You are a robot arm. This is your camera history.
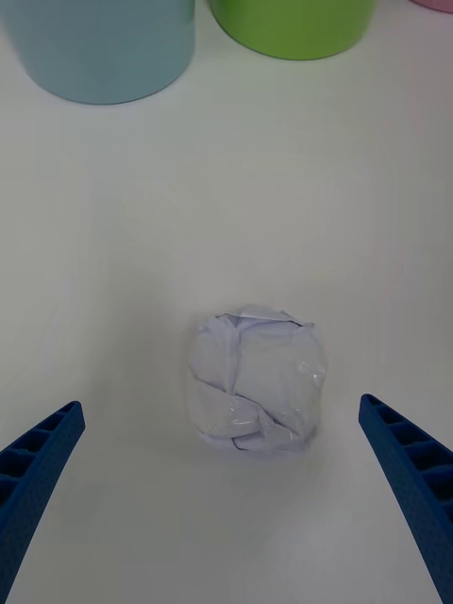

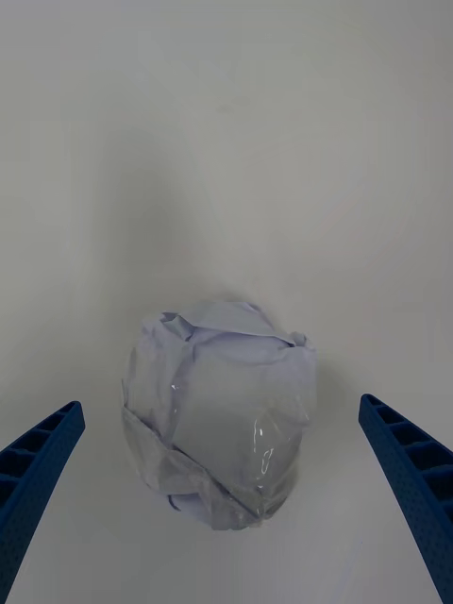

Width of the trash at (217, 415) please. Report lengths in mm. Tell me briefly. I'd put it at 63 mm.
